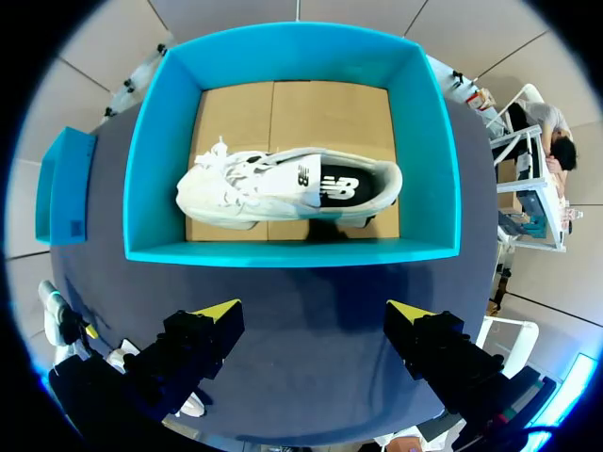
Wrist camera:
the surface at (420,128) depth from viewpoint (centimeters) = 22.1
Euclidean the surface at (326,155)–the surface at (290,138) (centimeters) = 11.5
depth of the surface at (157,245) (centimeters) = 20.5
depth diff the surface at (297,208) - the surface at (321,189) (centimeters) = -5.9
